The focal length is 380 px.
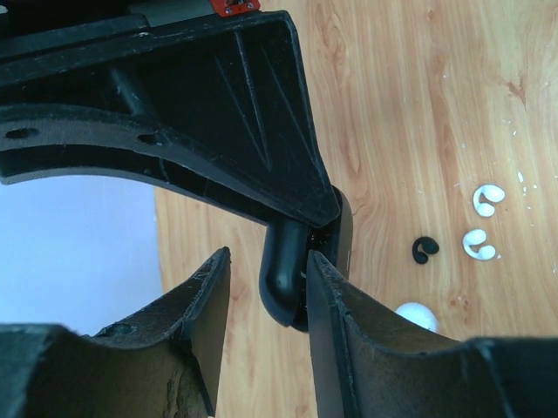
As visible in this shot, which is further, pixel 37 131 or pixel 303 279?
pixel 303 279

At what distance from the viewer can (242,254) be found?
0.50 meters

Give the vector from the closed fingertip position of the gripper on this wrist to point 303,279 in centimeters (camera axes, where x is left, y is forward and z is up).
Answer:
(-1.4, 0.0, -0.9)

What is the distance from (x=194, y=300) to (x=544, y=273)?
1.074 feet

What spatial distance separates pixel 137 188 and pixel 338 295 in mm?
543

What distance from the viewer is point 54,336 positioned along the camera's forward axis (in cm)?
3.3

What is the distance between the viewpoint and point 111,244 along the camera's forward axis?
0.54m

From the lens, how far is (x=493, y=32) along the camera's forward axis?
33.7 centimetres

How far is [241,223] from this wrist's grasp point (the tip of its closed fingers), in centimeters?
35.3

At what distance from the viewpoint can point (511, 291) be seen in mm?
325

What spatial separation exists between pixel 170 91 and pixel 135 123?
2.0 cm

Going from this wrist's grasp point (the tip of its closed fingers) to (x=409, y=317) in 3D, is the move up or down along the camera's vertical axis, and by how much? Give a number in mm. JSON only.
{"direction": "down", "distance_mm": 82}

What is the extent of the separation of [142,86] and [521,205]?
32.7 centimetres

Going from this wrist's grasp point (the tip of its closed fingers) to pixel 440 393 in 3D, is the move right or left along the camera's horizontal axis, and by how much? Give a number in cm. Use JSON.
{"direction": "right", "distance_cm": 2.1}

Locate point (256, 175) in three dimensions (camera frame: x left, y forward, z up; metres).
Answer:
(0.008, 0.133, 0.012)

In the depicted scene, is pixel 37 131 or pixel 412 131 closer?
pixel 37 131

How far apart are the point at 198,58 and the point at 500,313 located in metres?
0.33

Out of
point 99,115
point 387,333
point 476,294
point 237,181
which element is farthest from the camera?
point 476,294

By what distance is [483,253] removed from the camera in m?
0.33

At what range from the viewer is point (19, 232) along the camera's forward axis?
1.455 ft

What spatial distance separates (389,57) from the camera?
391 mm

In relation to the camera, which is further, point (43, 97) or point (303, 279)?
point (303, 279)

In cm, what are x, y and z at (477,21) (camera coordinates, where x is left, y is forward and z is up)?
(-18.0, 34.5, 17.1)

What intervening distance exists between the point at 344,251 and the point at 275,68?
81 millimetres

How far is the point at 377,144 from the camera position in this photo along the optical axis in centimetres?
39.5

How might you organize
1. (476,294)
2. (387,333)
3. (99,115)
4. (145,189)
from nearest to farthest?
(387,333) < (99,115) < (476,294) < (145,189)

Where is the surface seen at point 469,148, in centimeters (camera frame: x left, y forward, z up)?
(-17.4, 34.6, 5.5)
